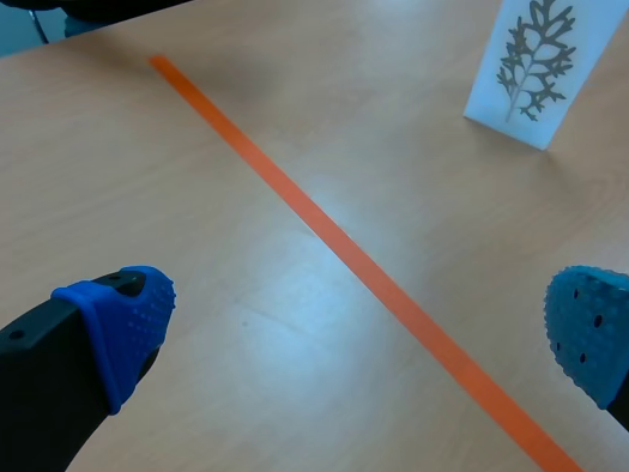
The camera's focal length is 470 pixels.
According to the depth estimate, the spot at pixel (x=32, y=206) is 41 cm from the camera.
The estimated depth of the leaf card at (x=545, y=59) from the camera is 42 cm.
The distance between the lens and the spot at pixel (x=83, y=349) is 9 cm.
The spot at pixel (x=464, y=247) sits 39 cm from the camera.
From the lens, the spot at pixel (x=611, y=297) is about 9 cm away.
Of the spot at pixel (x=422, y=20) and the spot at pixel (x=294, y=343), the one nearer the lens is the spot at pixel (x=294, y=343).
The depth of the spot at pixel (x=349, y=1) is 65 cm.
